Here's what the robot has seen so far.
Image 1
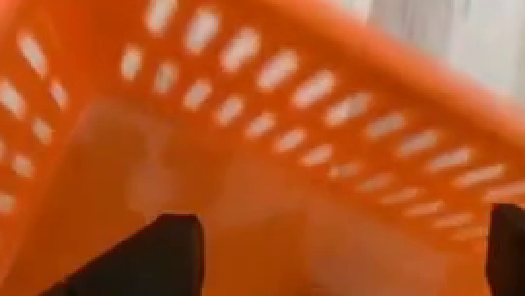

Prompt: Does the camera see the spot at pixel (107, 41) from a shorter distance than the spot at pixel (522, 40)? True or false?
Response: true

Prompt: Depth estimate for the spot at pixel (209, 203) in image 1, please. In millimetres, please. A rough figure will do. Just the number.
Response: 137

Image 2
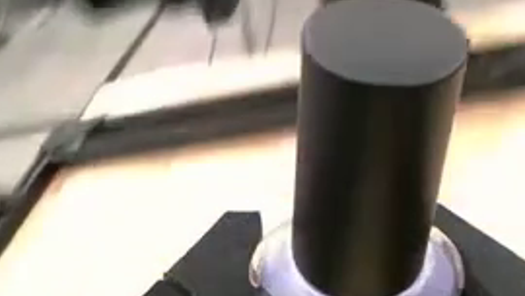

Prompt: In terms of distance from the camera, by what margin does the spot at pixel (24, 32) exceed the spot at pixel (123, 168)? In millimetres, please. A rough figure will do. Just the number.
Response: 3638

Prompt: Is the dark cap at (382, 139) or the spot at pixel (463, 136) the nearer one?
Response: dark cap at (382, 139)

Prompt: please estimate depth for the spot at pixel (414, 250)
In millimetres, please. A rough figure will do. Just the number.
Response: 74

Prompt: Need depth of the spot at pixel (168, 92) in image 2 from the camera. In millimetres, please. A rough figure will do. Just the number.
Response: 727

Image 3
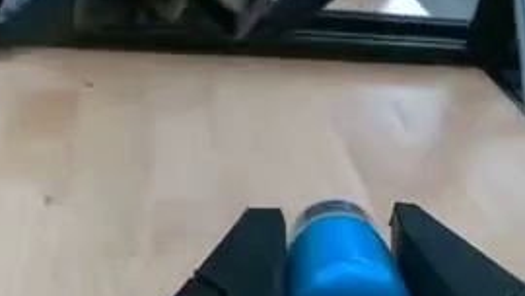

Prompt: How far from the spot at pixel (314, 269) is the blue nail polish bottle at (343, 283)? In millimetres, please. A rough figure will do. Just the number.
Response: 5

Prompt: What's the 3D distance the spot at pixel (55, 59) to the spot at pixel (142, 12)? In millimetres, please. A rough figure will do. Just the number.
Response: 271

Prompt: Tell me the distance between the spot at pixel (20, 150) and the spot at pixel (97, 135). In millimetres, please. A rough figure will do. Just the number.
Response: 50

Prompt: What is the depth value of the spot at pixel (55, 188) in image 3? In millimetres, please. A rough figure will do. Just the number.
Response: 379

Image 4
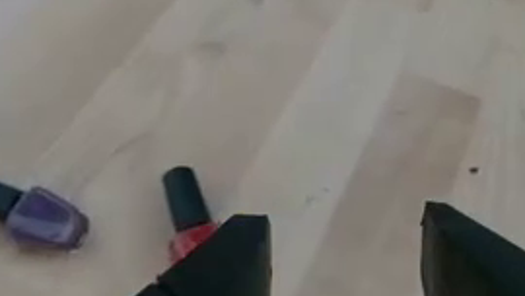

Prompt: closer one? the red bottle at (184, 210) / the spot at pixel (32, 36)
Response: red bottle at (184, 210)

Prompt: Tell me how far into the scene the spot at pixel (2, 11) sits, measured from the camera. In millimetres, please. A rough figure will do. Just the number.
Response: 368

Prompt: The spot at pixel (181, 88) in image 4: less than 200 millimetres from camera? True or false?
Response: false

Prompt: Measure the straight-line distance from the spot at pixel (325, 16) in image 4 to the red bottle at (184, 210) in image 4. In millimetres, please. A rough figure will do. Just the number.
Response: 161

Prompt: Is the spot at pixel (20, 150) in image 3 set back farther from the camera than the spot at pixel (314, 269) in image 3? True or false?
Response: true

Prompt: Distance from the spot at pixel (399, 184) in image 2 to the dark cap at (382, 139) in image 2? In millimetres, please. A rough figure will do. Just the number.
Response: 6

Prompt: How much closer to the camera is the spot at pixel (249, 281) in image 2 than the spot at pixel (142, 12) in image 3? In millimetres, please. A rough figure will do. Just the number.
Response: 178

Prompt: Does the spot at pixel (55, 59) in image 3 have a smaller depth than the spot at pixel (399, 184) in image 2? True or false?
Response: false

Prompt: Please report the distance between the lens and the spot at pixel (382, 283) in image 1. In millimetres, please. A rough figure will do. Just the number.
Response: 149

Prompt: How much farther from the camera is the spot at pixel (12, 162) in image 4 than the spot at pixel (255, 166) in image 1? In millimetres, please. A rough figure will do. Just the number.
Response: 165

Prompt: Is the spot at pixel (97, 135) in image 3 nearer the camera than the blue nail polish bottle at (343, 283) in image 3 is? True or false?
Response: false

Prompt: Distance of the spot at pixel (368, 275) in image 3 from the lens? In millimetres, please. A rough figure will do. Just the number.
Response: 80

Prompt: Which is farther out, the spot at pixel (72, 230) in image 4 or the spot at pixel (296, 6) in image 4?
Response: spot at pixel (296, 6) in image 4

